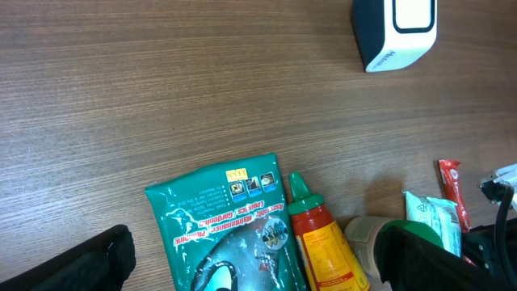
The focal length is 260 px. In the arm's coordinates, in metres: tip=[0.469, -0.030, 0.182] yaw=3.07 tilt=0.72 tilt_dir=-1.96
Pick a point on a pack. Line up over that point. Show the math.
Pack: pixel (220, 207)
Spot straight below the gripper: (210, 216)
Offset right in the image ≈ 0.009 m
Offset up in the image ≈ 0.009 m
Image right, in the arm's axes = (cos(yaw), sin(yaw)) = (cos(3.07), sin(3.07)) = (-0.997, 0.072)
Image up, in the arm's axes = (-sin(yaw), cos(yaw)) = (-0.072, -0.997)
Move = offset right × image right + offset up × image up = 0.009 × (-0.997, 0.072) + 0.009 × (-0.072, -0.997) = (-0.010, -0.008) m
Goal = tip + move = (0.469, -0.030) + (-0.010, -0.008) = (0.459, -0.038) m
Distance to move = √((-0.010)² + (-0.008)²) = 0.013 m
Lined up before the move (within 0.02 m)? 0.013 < 0.02, so yes
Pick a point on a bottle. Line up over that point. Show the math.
Bottle: pixel (331, 263)
Spot straight below the gripper: (210, 216)
Offset right in the image ≈ 0.116 m
Offset up in the image ≈ -0.044 m
Image right, in the arm's axes = (cos(yaw), sin(yaw)) = (cos(3.07), sin(3.07)) = (-0.997, 0.072)
Image up, in the arm's axes = (-sin(yaw), cos(yaw)) = (-0.072, -0.997)
Move = offset right × image right + offset up × image up = 0.116 × (-0.997, 0.072) + (-0.044) × (-0.072, -0.997) = (-0.112, 0.052) m
Goal = tip + move = (0.469, -0.030) + (-0.112, 0.052) = (0.357, 0.022) m
Distance to move = √((-0.112)² + 0.052²) = 0.123 m
Lined up before the move (within 0.02 m)? 0.123 ≥ 0.02, so no
